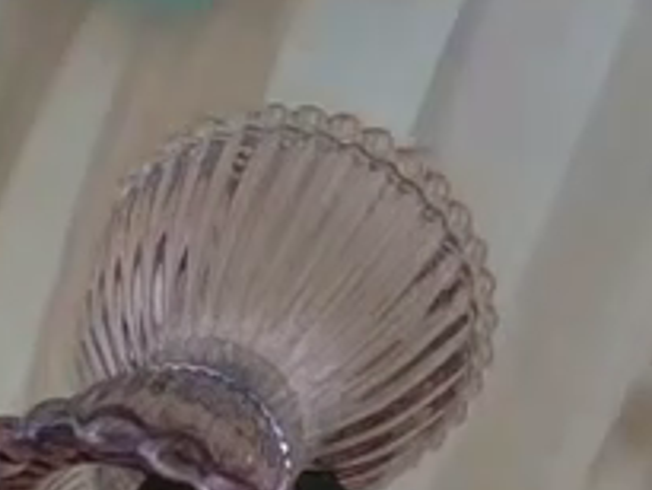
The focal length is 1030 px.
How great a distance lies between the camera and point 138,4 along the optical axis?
337 millimetres

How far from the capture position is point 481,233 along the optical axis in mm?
363

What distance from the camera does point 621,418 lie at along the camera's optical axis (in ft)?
1.234

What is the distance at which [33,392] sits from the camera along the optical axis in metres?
0.343

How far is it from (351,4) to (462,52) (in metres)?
0.040

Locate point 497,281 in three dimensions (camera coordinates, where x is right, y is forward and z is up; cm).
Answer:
(5.7, 36.5, -1.3)

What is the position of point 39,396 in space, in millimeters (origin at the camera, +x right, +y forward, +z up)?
(-99, 343, -52)

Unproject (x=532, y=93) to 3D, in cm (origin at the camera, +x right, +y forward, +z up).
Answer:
(6.6, 36.0, 4.9)

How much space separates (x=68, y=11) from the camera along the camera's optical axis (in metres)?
0.333

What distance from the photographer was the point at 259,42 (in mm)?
344

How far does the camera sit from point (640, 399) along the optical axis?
37.6 centimetres

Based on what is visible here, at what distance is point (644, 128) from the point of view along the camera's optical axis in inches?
14.44

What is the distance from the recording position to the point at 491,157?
360 mm
